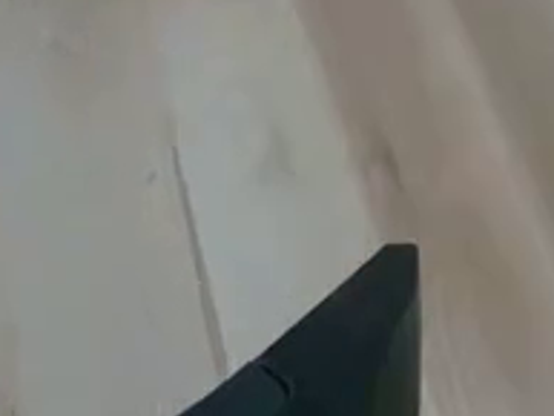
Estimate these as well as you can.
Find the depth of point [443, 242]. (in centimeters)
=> Somewhere near 24.2 centimeters.
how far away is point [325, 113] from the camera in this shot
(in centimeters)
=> The camera is 25.8 centimeters from point [325, 113].
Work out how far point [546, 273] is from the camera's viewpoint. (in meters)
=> Estimated at 0.240 meters.
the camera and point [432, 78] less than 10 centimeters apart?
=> no
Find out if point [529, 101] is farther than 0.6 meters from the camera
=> no
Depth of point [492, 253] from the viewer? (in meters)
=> 0.241 meters from the camera.
